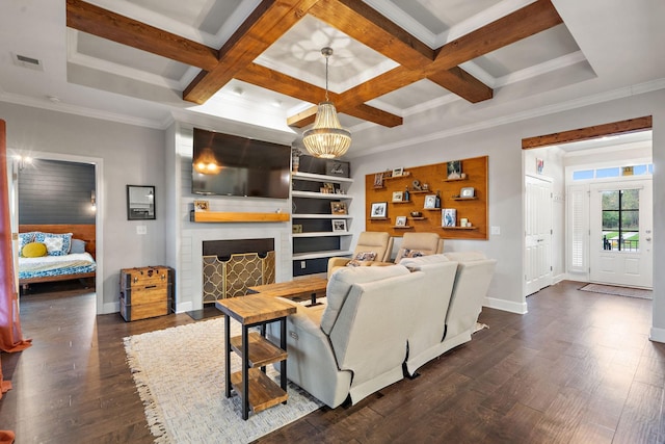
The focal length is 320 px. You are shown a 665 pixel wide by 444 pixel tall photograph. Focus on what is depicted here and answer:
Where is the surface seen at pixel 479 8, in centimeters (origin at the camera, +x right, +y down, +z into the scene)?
(119, -172, 258)

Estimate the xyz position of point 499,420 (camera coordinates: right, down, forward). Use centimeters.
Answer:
(106, 126, 203)

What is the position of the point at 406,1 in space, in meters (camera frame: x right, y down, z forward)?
(0.58, -1.70, 2.48)

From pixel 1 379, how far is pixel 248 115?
12.4ft

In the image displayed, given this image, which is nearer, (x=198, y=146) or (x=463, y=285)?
(x=463, y=285)

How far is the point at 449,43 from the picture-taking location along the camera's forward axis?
2.87 meters

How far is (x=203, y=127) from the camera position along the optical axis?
4.57 meters

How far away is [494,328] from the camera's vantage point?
3.75 meters

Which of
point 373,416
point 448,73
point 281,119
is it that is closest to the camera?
point 373,416

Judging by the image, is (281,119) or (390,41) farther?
(281,119)

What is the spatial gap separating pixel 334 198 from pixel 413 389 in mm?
4676

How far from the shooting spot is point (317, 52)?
10.6ft

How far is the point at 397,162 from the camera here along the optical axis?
593cm

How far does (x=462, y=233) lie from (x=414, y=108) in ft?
6.73

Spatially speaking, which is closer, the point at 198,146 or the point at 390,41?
the point at 390,41

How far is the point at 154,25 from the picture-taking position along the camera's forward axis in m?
2.72

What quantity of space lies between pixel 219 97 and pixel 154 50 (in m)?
1.59

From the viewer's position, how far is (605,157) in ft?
20.4

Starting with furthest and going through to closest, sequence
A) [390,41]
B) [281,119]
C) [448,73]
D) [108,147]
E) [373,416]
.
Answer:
[281,119]
[108,147]
[448,73]
[390,41]
[373,416]

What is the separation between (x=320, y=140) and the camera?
3180 millimetres

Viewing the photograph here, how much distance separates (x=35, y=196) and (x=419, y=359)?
797 centimetres

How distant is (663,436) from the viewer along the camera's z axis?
1.89m

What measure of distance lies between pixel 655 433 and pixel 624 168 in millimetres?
5867
